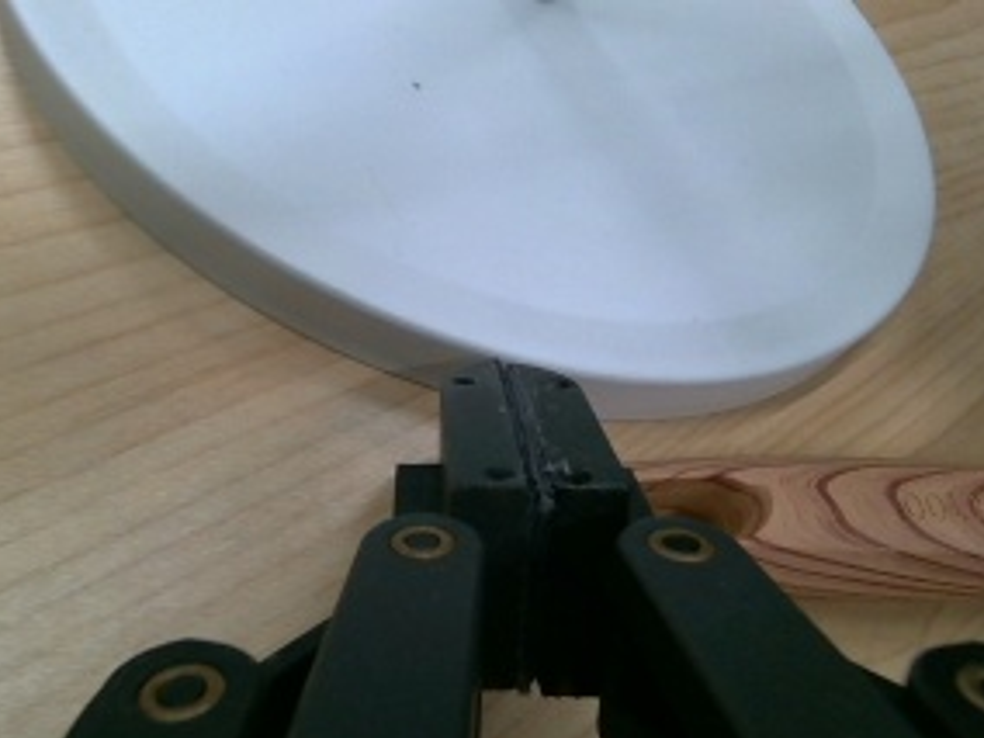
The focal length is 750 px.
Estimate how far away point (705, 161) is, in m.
0.150
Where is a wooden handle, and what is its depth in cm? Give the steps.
Position in the image: (874, 528)
Opposite edges: (899, 466), (899, 594)
Span in pixels = 594 - 466 = 128 px
Actual span ≈ 1.9 cm
Distance from the camera = focal length * actual span / span in pixels = 750 * 1.9 / 128 = 11.1 cm
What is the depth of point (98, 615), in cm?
8.8
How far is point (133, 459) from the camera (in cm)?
9.8
